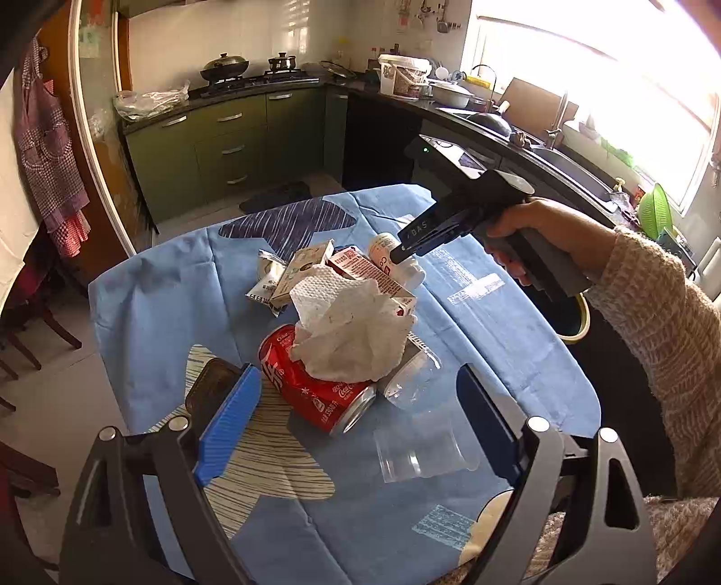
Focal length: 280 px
Prompt: For the surface at <189, 263> and the surface at <245, 71>, which is farther from the camera?
Response: surface at <245, 71>

Prompt: Which is the closer of the two, the surface at <371, 347> or the surface at <318, 87>?
Response: surface at <371, 347>

Prompt: Is the separation between the surface at <180, 186> and the camera under 0.6 m?
Response: no

Prompt: More than 2 m between the camera and the surface at <144, 197>?
Response: no

Prompt: Looking at this photo, what's the depth of the surface at <233, 160> (metres)?
Response: 1.48

